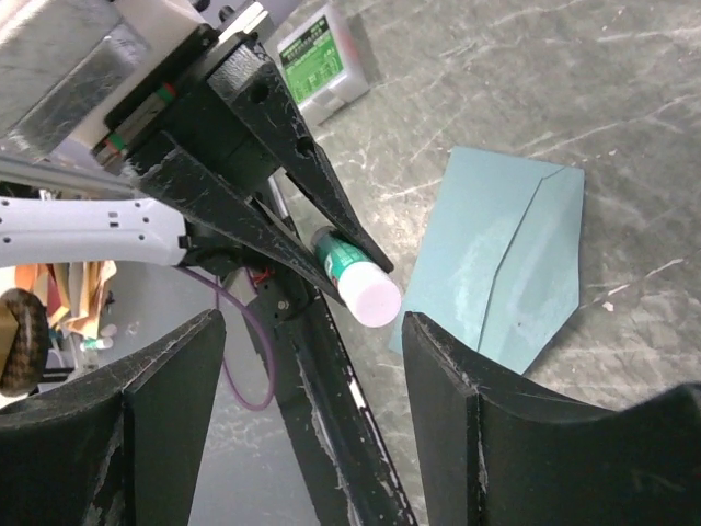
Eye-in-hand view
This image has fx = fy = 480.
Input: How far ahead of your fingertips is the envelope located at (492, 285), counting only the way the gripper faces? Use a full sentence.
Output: The approach-axis offset between the TCP and the envelope located at (492, 285) is 18.8 centimetres.
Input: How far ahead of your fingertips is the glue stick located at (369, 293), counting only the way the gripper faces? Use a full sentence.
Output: The approach-axis offset between the TCP and the glue stick located at (369, 293) is 2.7 centimetres.
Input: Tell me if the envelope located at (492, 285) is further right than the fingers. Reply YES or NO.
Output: YES
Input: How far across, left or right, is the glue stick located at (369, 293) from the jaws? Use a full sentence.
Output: For the fingers to line up with the glue stick located at (369, 293), the hand should shift 2.0 centimetres to the right.
